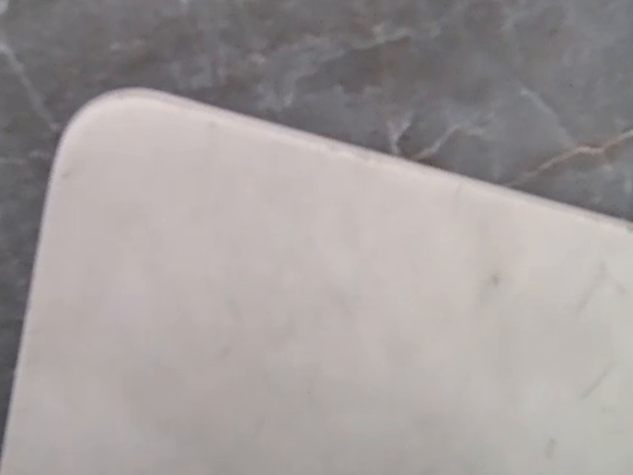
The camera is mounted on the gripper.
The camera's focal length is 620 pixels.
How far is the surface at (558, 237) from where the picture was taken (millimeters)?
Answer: 97 millimeters
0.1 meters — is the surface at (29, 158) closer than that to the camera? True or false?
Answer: true
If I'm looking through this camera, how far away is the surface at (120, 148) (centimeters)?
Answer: 7.9 centimeters
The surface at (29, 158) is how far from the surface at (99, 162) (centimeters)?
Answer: 1.0 centimeters
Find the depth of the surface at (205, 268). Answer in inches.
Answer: 3.3 inches
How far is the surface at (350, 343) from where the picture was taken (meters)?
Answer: 0.091 meters
